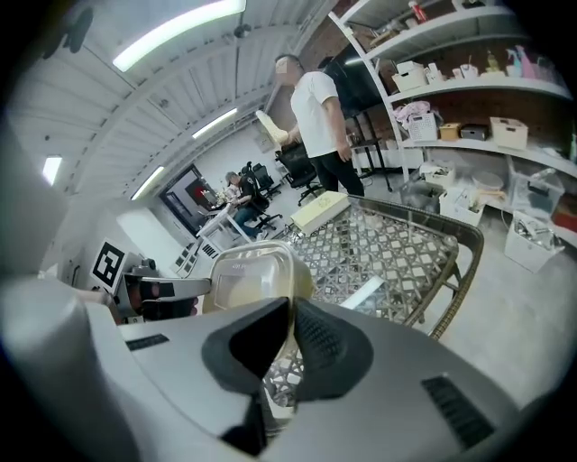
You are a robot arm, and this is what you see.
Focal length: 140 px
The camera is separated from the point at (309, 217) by 51 cm.
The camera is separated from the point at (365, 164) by 211 cm.
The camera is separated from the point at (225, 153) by 381 cm.
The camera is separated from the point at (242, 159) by 405 cm.
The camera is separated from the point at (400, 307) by 19 cm.
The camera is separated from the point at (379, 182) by 170 cm.
